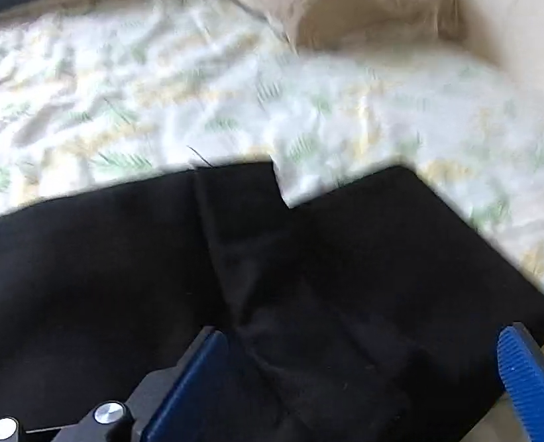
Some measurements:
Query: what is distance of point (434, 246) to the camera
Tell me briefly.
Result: 21.2 cm, roughly.
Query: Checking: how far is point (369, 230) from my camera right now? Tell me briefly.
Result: Looks like 21.9 cm.
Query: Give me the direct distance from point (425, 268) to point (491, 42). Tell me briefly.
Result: Close to 55.6 cm.
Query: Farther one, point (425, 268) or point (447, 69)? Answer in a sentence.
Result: Point (447, 69) is deeper.
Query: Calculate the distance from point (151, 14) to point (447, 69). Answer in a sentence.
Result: They're about 43.1 cm apart.
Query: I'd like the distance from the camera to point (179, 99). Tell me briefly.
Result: Looks like 36.1 cm.
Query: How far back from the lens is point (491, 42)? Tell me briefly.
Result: 55.9 cm or so.
